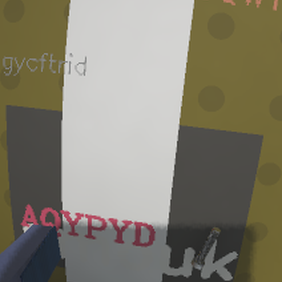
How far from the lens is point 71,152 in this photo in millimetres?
117

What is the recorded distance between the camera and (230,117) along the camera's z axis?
10.6cm

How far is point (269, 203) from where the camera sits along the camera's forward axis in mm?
112

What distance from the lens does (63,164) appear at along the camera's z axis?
0.389ft

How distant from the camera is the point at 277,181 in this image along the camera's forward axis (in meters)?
0.11

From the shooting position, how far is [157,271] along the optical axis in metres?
0.13

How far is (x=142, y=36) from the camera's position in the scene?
0.10 meters

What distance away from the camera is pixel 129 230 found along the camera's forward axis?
0.12m
